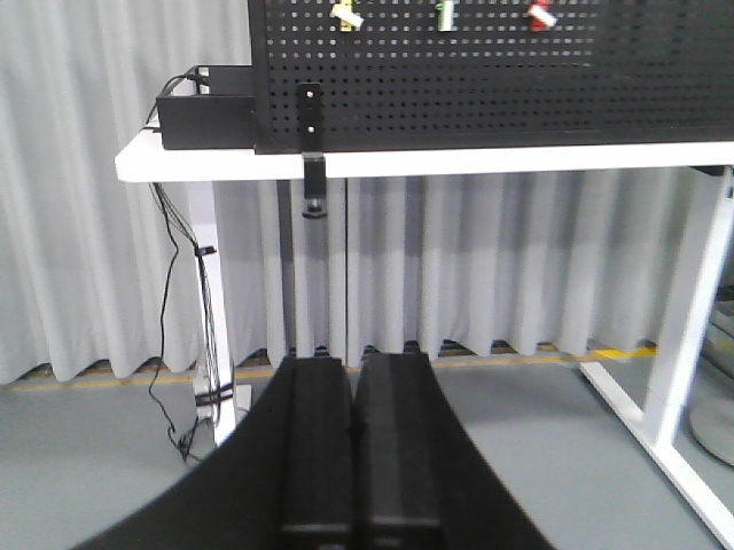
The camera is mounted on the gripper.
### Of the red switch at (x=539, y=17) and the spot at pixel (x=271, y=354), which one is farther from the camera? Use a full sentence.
For the spot at pixel (x=271, y=354) versus the red switch at (x=539, y=17), the deeper object is the spot at pixel (x=271, y=354).

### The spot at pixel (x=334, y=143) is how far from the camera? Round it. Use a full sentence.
The depth of the spot at pixel (x=334, y=143) is 0.8 m.

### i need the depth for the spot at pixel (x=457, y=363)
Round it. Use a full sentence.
The depth of the spot at pixel (x=457, y=363) is 1.8 m.

